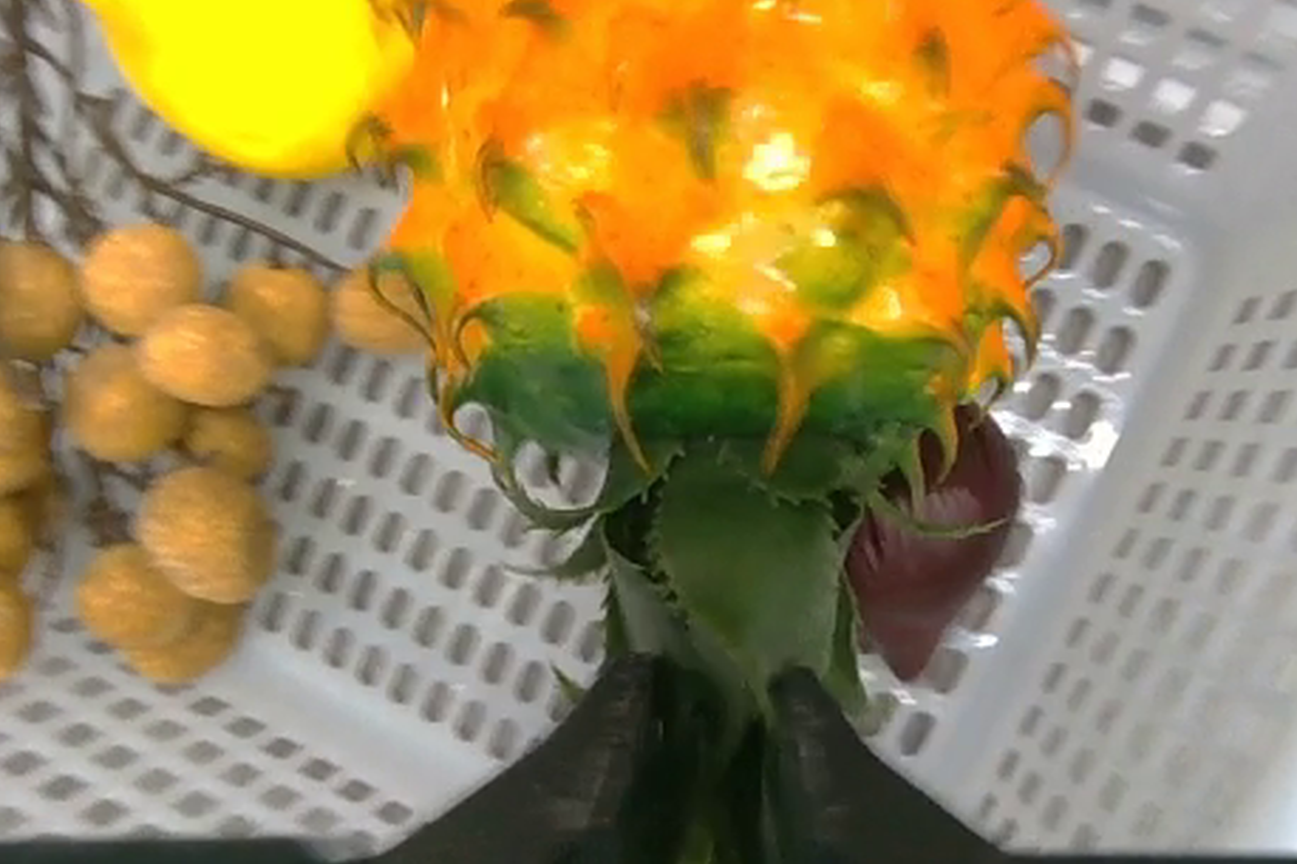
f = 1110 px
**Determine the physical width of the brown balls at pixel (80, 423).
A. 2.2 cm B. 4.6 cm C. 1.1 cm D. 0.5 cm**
A

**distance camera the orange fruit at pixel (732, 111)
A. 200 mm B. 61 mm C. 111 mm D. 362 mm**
C

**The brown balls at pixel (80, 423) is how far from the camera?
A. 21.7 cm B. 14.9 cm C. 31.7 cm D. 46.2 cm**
A

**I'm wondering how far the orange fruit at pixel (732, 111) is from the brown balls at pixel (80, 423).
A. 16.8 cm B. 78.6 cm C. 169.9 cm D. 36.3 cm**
A

